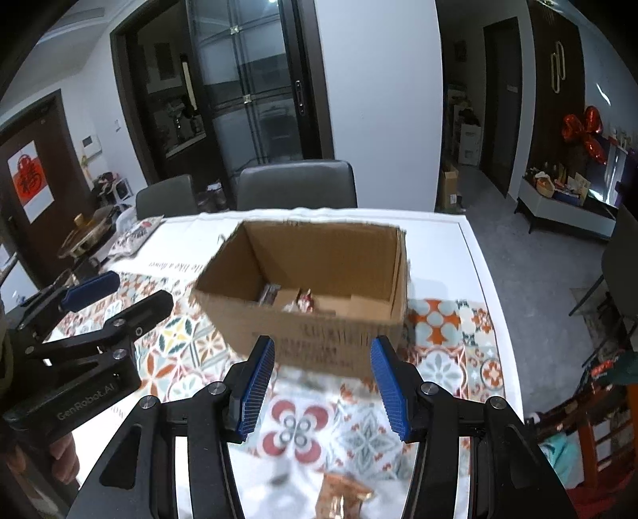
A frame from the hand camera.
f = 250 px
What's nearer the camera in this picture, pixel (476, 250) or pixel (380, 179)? Pixel (476, 250)
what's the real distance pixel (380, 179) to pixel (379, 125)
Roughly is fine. 12 inches
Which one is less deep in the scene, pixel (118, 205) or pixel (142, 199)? Pixel (142, 199)
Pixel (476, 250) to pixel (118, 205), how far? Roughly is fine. 94 inches
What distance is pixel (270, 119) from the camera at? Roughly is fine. 49 inches
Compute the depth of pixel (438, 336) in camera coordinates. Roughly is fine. 13 inches
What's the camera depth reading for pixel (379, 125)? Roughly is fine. 42 inches
